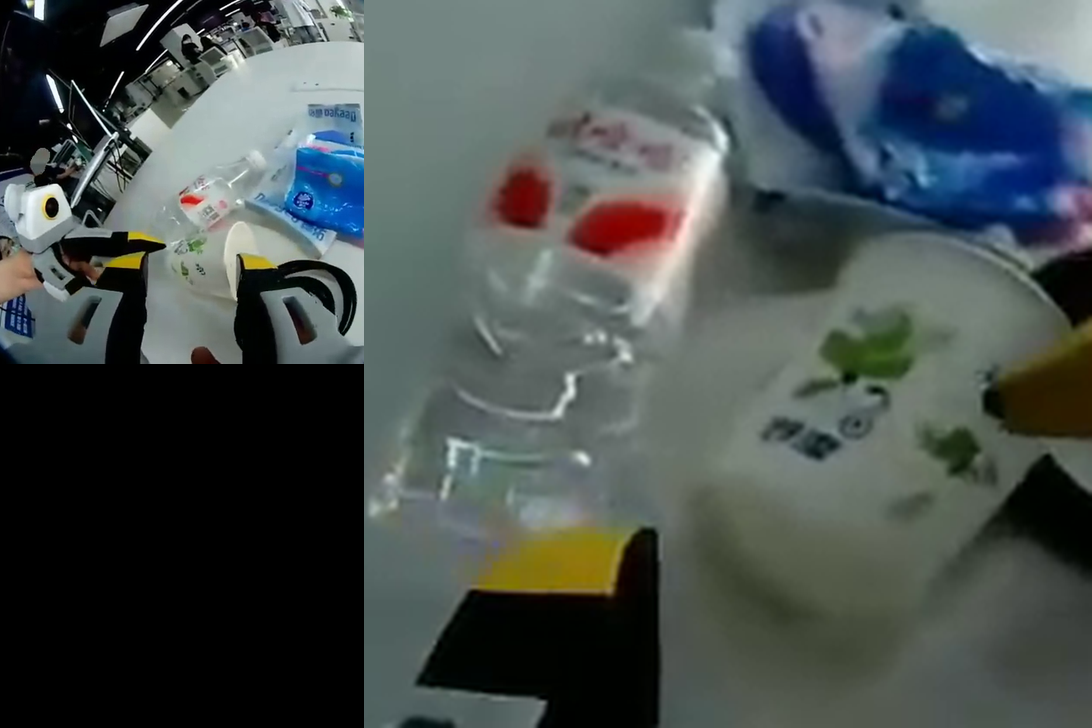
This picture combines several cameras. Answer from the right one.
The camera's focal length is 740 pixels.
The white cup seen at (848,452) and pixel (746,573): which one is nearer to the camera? the white cup seen at (848,452)
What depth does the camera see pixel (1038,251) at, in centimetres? approx. 27.5 centimetres
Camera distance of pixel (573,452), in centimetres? approx. 13.7 centimetres
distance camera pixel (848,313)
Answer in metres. approx. 0.162 metres
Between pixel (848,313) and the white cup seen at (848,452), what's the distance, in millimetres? approx. 35 millimetres
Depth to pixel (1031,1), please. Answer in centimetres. approx. 40.8 centimetres
